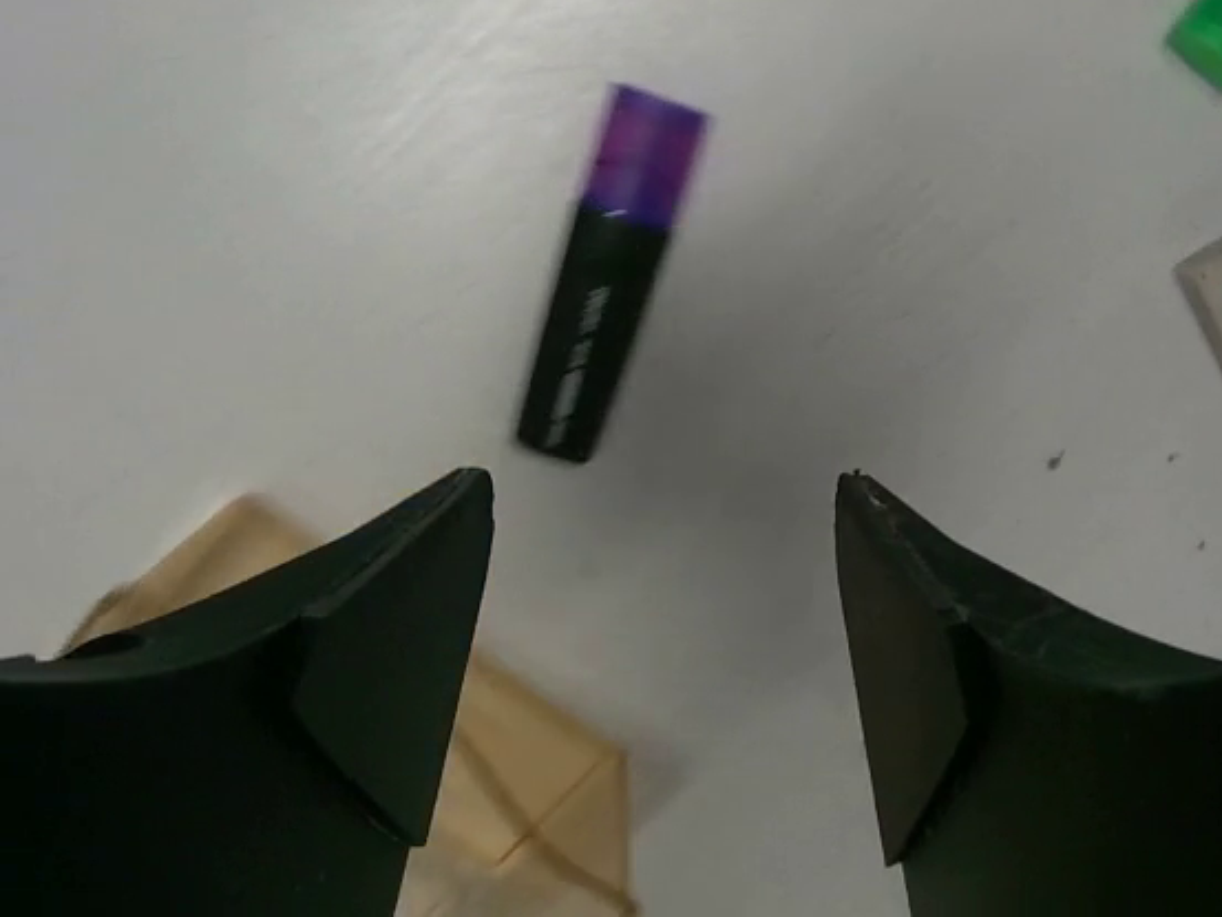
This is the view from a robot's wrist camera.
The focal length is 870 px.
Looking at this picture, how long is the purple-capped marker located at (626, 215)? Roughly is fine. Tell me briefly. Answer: 0.10 m, roughly.
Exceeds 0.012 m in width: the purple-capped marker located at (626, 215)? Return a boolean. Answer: true
